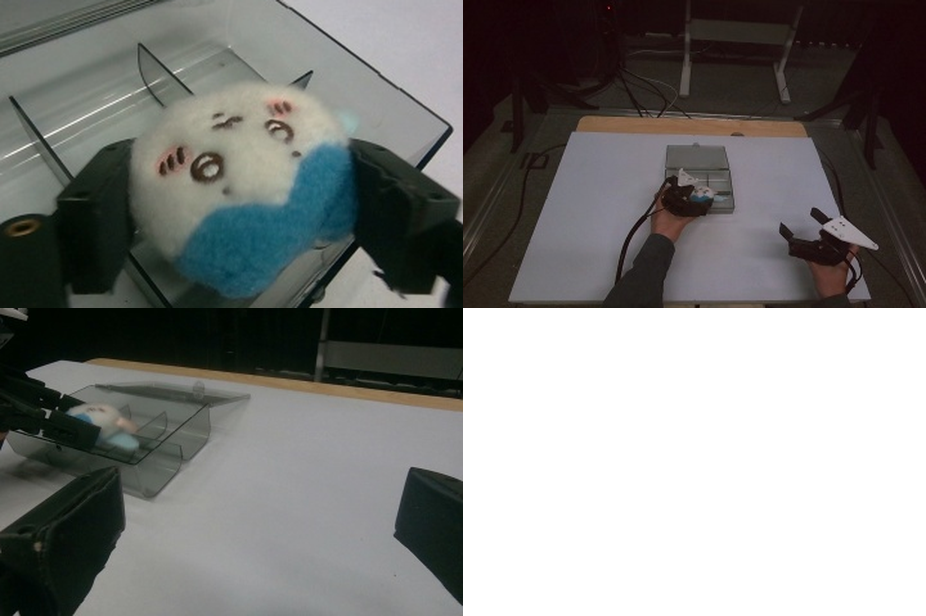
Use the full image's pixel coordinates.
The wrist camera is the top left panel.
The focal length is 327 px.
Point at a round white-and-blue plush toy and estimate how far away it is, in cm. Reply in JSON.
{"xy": [244, 184], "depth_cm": 6.7}
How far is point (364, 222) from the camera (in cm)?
7.7
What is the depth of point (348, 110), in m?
0.15
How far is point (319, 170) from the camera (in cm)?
7.2
